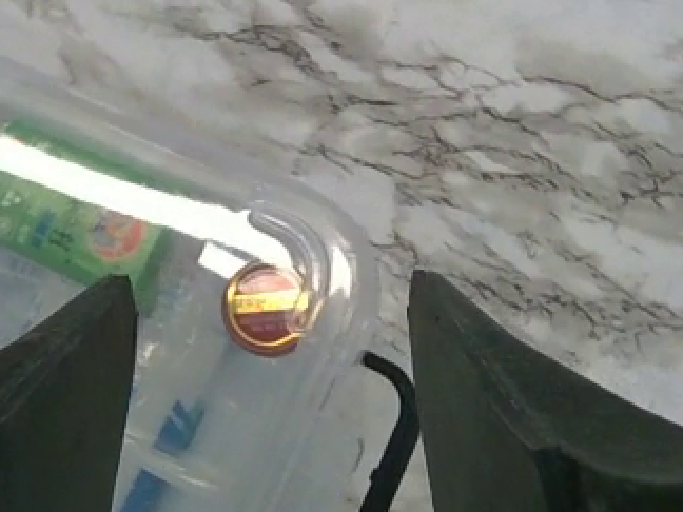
For the spot at column 110, row 350 and the spot at column 439, row 138, which is farther from the camera?
The spot at column 439, row 138
Depth of the spot at column 656, row 3 from the viewer? A rough figure will do.
348 millimeters
does the camera sit more than 570 millimeters from the spot at column 517, row 230
Write 1 for yes and 0 for no.
0
camera to the spot at column 420, row 144 distance pls
A rough figure will do.
342 millimeters
Tell me how far into the scene the spot at column 648, row 342 sits, measured from the camera. A rough figure will do.
321 millimeters
From the camera, how far is the spot at column 637, row 376? A rough figure will do.
319 millimeters
